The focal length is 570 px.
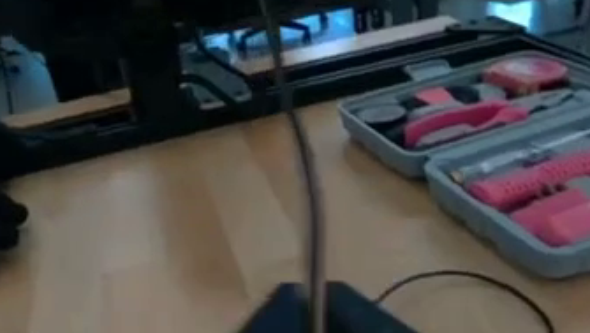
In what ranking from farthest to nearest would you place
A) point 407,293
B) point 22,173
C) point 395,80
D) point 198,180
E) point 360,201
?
point 395,80 > point 22,173 > point 198,180 > point 360,201 > point 407,293

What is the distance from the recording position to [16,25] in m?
0.173

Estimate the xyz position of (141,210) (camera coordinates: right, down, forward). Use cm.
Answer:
(-11.7, 3.4, 42.9)

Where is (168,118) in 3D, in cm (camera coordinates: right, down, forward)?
(-12.0, -4.4, 53.5)

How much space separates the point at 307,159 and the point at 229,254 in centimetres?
11.7

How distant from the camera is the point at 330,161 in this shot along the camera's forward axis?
1.514 ft

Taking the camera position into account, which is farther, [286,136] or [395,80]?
[395,80]

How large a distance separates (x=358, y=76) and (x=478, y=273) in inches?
11.54

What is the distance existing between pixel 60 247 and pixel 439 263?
0.848 ft

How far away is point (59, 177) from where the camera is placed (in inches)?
19.71

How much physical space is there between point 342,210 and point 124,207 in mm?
170

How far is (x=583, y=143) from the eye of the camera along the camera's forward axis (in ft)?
1.308

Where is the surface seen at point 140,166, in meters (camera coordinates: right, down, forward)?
(-0.137, 0.000, 0.498)

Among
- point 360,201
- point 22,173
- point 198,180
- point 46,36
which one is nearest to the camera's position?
point 46,36

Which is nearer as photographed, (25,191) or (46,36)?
(46,36)

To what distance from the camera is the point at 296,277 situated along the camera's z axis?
13.27 inches

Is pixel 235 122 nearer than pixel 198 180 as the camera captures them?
No

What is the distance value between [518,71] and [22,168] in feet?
1.463

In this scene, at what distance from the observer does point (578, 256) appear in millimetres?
292

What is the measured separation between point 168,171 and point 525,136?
27.6cm

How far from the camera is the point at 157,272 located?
358mm

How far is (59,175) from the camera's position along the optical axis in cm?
50.1

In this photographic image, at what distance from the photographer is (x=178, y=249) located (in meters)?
0.377
